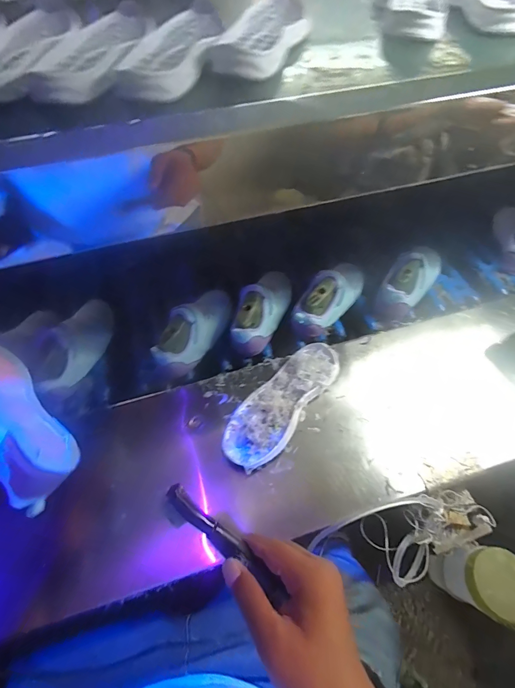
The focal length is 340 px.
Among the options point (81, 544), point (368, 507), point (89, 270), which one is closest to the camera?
point (368, 507)

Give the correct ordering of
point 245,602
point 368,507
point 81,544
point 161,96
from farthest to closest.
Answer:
1. point 81,544
2. point 368,507
3. point 161,96
4. point 245,602

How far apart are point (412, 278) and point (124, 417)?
0.537 metres

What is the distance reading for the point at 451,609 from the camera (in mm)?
890

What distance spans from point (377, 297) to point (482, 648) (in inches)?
33.99

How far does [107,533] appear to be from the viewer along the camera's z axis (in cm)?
52.0

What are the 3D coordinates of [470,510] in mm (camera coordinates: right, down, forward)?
(292, 228, 470)

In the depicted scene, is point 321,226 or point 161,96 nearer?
point 161,96

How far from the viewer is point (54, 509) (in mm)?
509

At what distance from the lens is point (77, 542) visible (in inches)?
19.83

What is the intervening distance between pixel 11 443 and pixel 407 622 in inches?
42.52

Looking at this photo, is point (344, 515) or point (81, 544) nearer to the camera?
point (344, 515)

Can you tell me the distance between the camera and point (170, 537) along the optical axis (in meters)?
0.592

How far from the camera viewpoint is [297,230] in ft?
2.875

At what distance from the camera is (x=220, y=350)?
2.227ft

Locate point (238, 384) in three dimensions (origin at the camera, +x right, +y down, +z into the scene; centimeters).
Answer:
(-2.9, 6.2, 52.8)

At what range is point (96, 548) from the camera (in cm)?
50.8

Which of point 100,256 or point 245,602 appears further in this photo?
point 100,256

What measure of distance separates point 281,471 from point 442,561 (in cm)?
26.6

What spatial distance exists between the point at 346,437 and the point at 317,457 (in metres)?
0.052

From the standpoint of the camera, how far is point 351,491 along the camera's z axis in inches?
17.51

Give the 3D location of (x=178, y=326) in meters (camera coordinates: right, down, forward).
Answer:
(-0.123, -0.027, 0.533)

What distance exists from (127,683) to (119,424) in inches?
13.13
